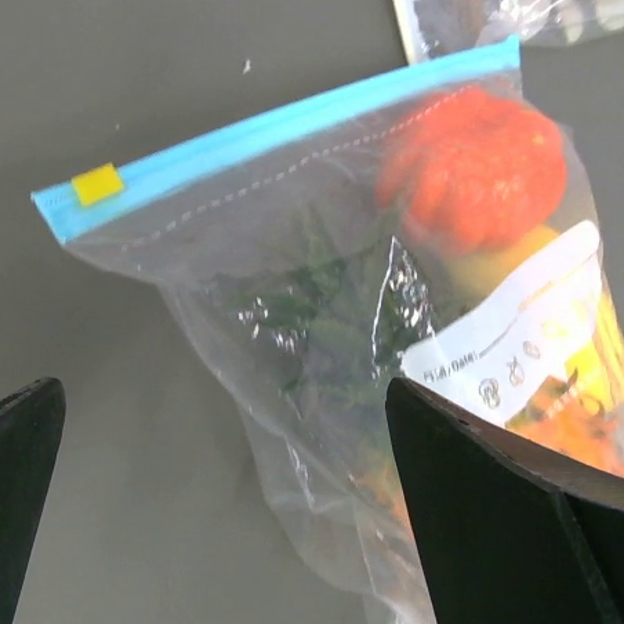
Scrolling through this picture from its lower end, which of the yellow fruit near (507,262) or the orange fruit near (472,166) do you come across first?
The yellow fruit.
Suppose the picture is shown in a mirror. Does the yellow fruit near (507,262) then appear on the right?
No.
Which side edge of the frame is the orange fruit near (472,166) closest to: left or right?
Right.
